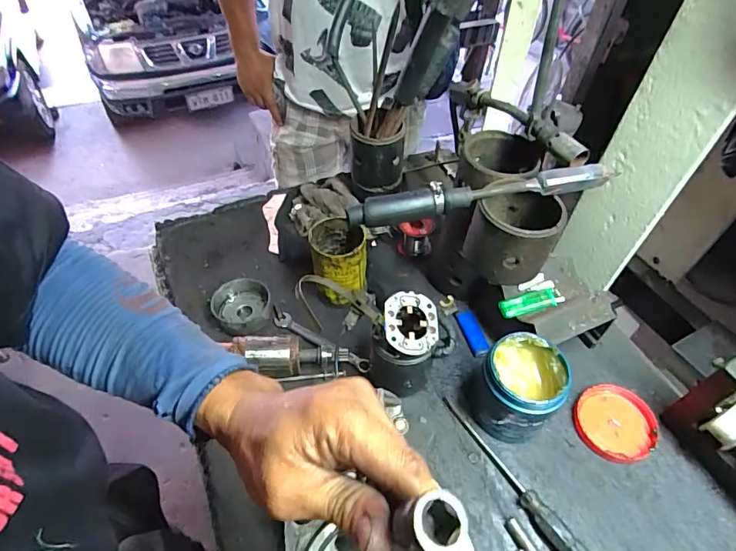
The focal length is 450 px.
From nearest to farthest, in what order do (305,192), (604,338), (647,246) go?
(604,338), (305,192), (647,246)

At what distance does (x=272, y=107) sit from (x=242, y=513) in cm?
95.0

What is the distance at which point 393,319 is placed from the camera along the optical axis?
1.632ft

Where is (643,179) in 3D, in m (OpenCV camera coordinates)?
(0.418, -0.146, 0.689)

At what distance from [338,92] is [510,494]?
0.809 metres

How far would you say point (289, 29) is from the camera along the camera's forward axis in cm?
98.2

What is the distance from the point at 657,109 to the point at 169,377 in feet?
2.284

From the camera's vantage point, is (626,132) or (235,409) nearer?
(235,409)

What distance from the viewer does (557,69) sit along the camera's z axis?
2.052 meters

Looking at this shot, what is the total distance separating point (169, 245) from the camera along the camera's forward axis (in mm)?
748

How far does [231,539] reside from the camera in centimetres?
47.5

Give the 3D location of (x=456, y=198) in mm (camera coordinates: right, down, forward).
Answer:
(88, -77, 454)

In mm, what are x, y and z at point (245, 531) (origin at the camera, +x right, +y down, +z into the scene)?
(-130, 270, 479)

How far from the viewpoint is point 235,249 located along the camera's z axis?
0.743m

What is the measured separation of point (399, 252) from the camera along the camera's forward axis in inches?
28.95

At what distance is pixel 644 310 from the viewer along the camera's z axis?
44.67 inches

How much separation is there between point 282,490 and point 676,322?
117.5 centimetres

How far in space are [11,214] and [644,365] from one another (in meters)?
0.699

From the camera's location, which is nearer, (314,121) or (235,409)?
(235,409)

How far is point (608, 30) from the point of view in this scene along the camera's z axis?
1732 mm

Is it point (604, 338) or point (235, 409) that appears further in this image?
point (604, 338)

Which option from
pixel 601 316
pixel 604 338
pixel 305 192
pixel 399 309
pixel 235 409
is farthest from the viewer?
pixel 305 192

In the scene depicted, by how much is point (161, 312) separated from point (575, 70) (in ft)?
7.120
